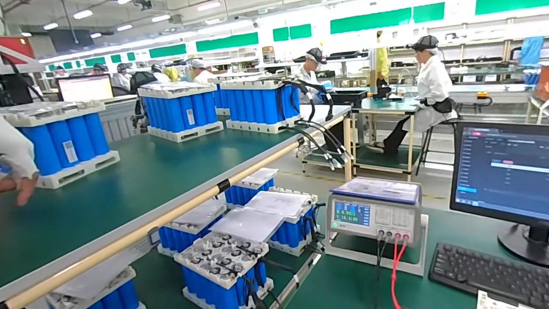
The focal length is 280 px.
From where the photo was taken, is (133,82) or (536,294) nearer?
(536,294)

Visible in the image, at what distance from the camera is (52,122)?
2.122 feet

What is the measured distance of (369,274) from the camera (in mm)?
694

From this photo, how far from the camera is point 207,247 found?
3.007 ft

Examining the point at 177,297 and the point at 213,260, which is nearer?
the point at 213,260

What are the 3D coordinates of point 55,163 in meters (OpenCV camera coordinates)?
(-0.492, 0.019, 0.669)

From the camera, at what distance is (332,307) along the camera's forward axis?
67.7 cm

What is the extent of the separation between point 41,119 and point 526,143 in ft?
3.75

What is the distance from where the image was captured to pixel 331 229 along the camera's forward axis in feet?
2.58

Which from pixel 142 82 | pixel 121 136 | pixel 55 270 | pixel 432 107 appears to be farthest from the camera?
pixel 432 107

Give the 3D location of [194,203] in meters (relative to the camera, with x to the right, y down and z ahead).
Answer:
(-0.162, 0.099, 0.589)

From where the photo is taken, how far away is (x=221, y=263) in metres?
0.84

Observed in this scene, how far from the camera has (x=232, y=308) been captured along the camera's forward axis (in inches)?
31.76

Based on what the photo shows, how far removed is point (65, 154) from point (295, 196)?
0.72 m

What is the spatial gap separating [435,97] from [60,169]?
2744 millimetres

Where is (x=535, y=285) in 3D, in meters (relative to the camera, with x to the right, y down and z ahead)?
(0.600, 0.300, 0.621)

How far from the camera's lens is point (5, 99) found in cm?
124.5

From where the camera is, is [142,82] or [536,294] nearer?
[536,294]

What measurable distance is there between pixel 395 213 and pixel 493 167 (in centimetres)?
33.1

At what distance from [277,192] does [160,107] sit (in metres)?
0.54

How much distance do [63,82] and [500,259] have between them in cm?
249.6

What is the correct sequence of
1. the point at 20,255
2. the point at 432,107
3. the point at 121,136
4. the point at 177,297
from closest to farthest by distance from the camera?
1. the point at 20,255
2. the point at 177,297
3. the point at 121,136
4. the point at 432,107

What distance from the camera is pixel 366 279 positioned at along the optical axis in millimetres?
678
